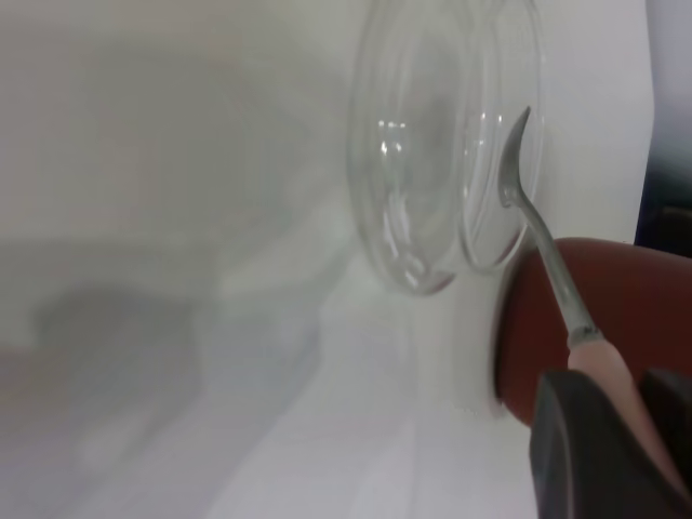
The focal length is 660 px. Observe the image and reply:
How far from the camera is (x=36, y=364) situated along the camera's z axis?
89mm

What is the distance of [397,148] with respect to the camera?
0.176m

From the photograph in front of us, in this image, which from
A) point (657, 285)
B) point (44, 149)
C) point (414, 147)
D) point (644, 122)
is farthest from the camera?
point (644, 122)

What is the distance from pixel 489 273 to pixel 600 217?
0.305 metres

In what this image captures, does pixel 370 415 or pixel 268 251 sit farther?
pixel 370 415

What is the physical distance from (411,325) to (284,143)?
9.0 centimetres

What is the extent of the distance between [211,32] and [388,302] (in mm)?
97

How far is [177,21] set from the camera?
103 mm

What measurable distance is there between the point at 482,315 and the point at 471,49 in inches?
4.16

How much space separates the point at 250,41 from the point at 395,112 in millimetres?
61

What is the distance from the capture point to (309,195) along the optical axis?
142 mm

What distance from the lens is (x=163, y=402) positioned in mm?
112

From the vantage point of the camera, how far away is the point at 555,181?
0.359m

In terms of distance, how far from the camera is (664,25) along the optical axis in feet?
2.244

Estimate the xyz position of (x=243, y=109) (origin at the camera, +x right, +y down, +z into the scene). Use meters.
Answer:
(-0.020, -0.028, 0.119)

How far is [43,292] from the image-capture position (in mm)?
89

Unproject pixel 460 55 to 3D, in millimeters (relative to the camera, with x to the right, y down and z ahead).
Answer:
(33, -66, 206)

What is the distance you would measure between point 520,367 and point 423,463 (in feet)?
0.253

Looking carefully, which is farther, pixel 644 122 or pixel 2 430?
pixel 644 122

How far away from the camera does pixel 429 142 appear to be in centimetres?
19.5

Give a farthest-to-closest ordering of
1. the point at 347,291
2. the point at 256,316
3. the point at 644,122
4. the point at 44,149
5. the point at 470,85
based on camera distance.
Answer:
the point at 644,122
the point at 470,85
the point at 347,291
the point at 256,316
the point at 44,149

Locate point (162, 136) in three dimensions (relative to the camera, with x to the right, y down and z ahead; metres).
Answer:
(-0.029, -0.020, 0.103)

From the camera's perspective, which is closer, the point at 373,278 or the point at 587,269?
the point at 373,278
